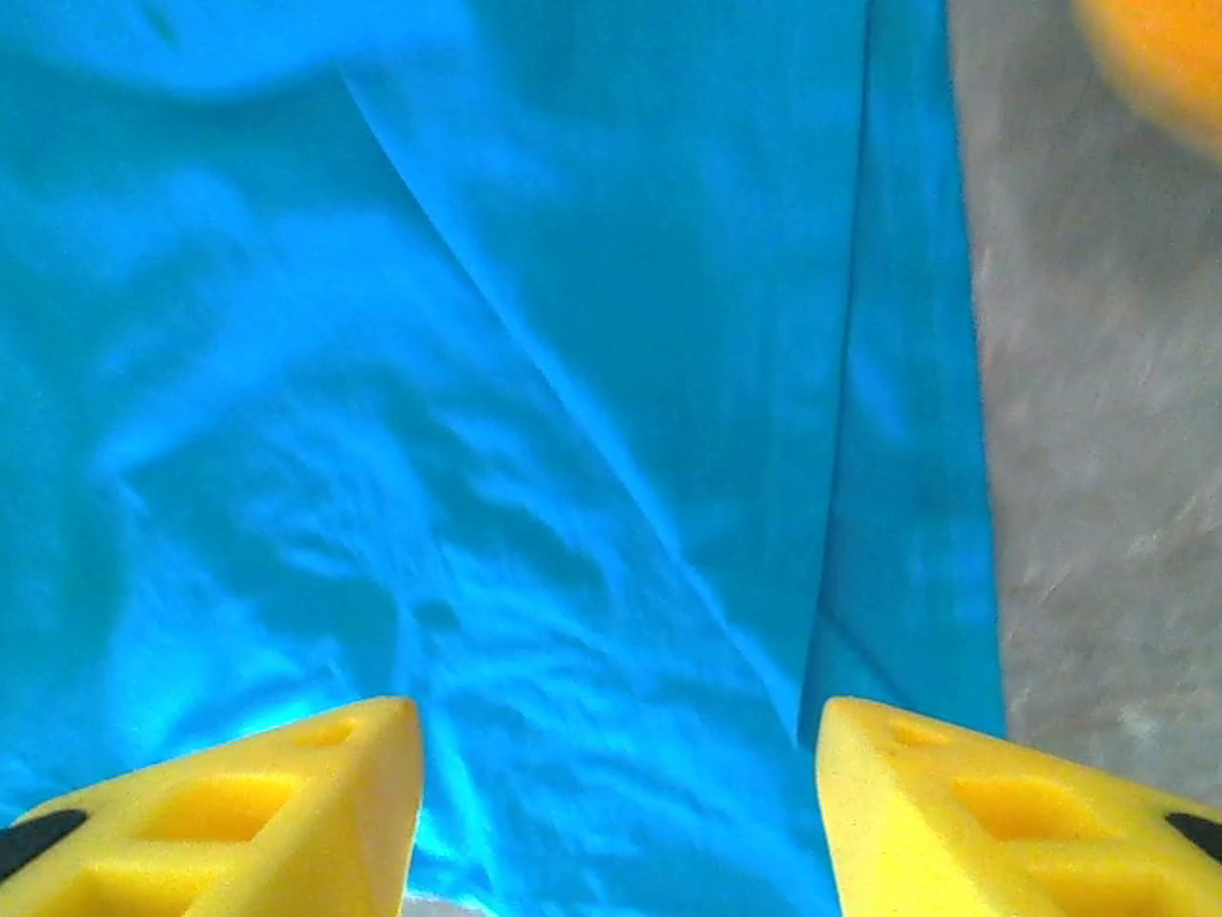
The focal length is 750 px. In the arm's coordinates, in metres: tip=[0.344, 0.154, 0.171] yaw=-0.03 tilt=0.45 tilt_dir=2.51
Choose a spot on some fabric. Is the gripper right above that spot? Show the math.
Fabric: pixel (489, 362)
Spot straight below the gripper: (803, 471)
Error right in the picture ≈ -0.108 m
Error up in the picture ≈ 0.032 m
Picture right, in the arm's axes = (cos(yaw), sin(yaw)) = (cos(-0.03), sin(-0.03)) = (1.000, -0.030)
Picture up, in the arm's axes = (-sin(yaw), cos(yaw)) = (0.030, 1.000)
Move = error right * picture right + error up * picture up = -0.108 * (1.000, -0.030) + 0.032 * (0.030, 1.000) = (-0.107, 0.035) m
Goal = tip + move = (0.344, 0.154) + (-0.107, 0.035) = (0.237, 0.189) m
Length of the move = sqrt((-0.107)^2 + 0.035^2) = 0.113 m
Lined up (within 0.02 m)? 0.113 >= 0.02, so no
